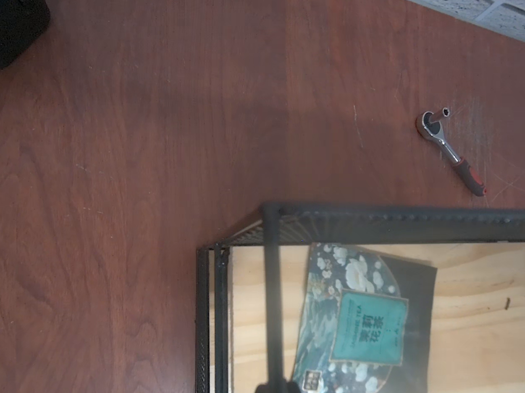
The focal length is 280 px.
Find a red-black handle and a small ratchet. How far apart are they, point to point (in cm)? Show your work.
Red-black handle: pixel (471, 179), depth ≈ 42.4 cm
Small ratchet: pixel (429, 126), depth ≈ 40.5 cm
Difference across the image ≈ 10.0 cm
Depth difference = 42.4 − 40.5 = 1.9 cm
Distance = √(difference across the image² + depth difference²) = √(10.0² + 1.9²) = 10.2 cm
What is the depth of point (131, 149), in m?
0.28
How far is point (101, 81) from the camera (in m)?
0.28
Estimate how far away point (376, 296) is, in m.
0.17
